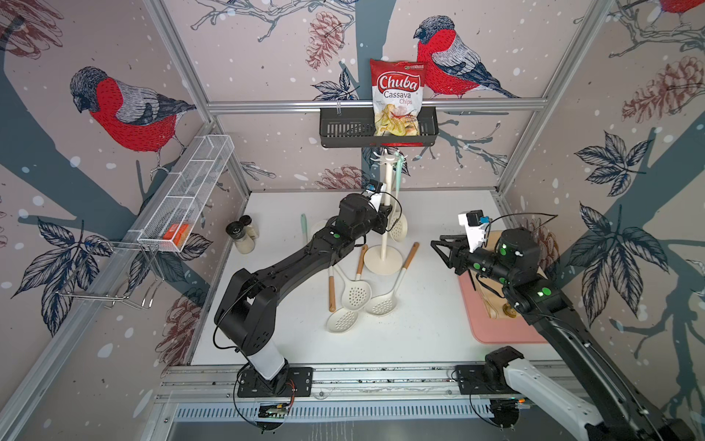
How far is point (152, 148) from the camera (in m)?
0.746
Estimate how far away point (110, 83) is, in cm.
62.1
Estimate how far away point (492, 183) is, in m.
1.250
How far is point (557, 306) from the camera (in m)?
0.490
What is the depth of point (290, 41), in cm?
81.9
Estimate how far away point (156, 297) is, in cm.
63.6
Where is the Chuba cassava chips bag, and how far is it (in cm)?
(398, 87), 83.0 cm
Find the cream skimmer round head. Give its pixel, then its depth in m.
(344, 319), 0.848 m
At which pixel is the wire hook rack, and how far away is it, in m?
(115, 272), 0.573 m
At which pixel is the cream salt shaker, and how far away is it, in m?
(252, 233), 1.027 m
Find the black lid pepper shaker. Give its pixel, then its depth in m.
(235, 229), 0.957 m
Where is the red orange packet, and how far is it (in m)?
(178, 233), 0.665 m
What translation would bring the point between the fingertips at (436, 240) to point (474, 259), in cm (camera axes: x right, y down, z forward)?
6.0, 3.2, -9.5
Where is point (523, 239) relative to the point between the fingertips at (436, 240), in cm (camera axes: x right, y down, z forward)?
12.1, -2.1, -17.5
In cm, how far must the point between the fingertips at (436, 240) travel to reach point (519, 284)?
21.5
